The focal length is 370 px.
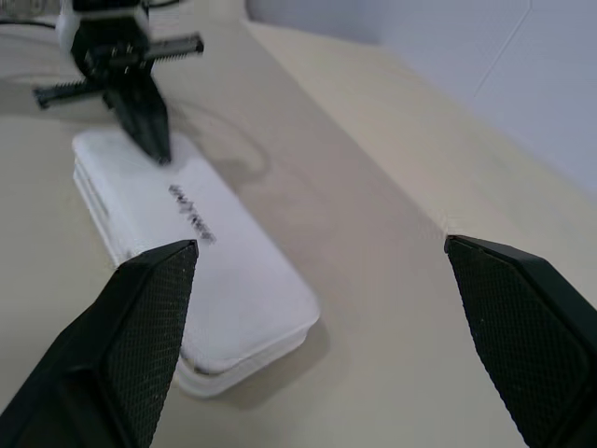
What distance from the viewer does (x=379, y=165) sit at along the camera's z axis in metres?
0.467

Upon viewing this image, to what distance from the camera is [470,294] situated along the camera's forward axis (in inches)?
3.50

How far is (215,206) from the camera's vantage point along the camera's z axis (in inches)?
10.43

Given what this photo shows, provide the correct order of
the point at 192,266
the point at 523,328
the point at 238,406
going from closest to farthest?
the point at 523,328 < the point at 192,266 < the point at 238,406

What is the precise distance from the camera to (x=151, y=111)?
0.892 ft

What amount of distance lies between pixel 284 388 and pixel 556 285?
0.177 metres

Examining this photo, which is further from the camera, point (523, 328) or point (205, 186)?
point (205, 186)

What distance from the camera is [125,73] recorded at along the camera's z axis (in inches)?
10.72

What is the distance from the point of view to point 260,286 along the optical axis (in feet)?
0.772

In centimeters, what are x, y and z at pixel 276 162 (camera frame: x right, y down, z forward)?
(-1.7, -6.4, 38.3)

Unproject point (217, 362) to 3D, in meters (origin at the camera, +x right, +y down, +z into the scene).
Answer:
(-0.041, 0.074, 0.197)

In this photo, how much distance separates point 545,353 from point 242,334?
0.169 metres

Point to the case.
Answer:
(201, 258)

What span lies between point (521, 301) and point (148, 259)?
0.076 meters

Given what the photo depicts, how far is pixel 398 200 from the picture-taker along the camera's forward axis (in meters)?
0.420

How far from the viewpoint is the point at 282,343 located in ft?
0.727

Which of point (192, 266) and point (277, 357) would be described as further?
point (277, 357)

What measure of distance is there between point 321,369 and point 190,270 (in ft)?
0.530
